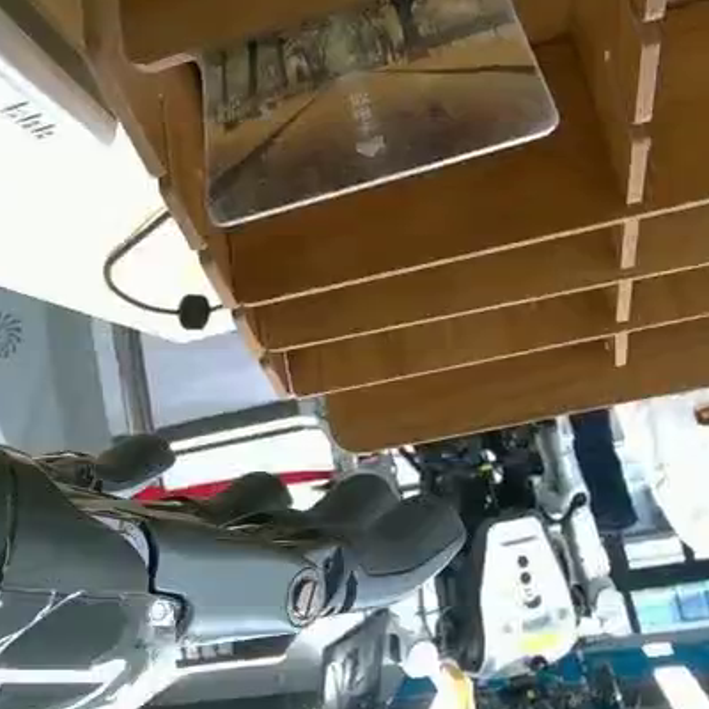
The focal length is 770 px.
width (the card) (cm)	5.6
